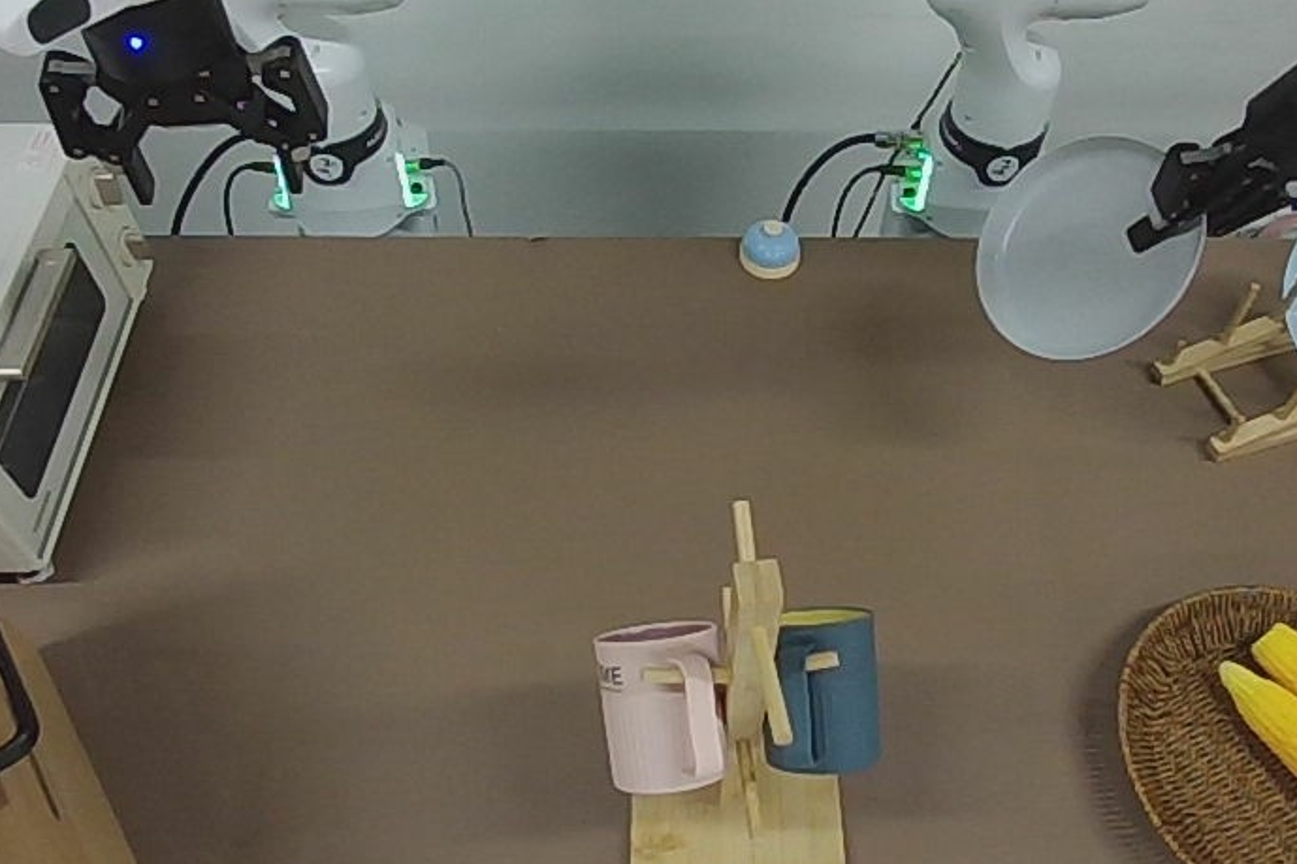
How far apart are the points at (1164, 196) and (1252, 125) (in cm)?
8.0
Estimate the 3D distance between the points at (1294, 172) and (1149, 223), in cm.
11.3
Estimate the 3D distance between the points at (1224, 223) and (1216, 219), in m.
0.007
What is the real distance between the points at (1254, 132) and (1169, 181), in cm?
6.3
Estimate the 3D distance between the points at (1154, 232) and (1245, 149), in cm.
9.9
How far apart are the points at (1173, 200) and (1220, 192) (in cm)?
3.3
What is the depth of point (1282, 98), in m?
0.79
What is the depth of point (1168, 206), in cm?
85.0
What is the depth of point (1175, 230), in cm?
89.6
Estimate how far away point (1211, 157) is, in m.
0.82
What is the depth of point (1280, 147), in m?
0.79
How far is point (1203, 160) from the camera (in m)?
0.82
